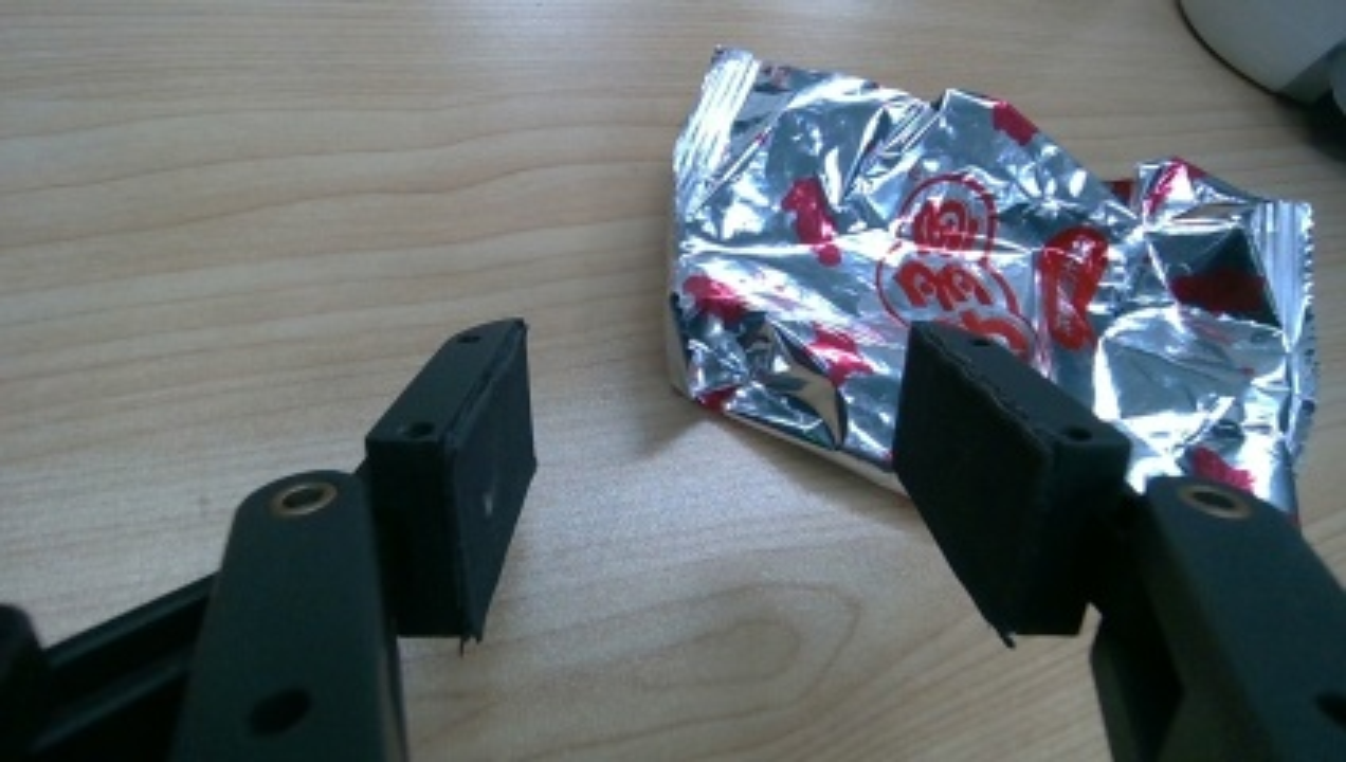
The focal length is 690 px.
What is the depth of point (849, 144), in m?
0.159
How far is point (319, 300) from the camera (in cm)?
13.7
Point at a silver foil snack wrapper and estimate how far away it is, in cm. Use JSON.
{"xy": [884, 211], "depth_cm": 16.0}
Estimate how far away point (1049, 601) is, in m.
0.078
